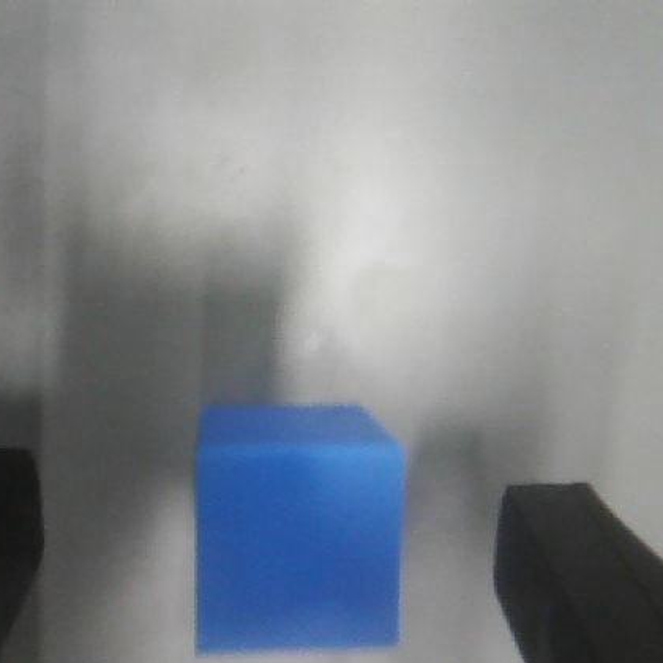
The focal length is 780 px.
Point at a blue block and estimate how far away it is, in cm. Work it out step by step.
Location: (300, 482)
Endpoints: (198, 528), (401, 528)
Size in pixels = 401 - 198 = 203 px
True size ≈ 3.4 cm
Distance from the camera = focal length × true size / size in pixels = 780 × 3.4 / 203 = 13.1 cm
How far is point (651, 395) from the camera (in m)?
0.173
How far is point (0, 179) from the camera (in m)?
0.152
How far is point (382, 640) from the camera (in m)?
0.132
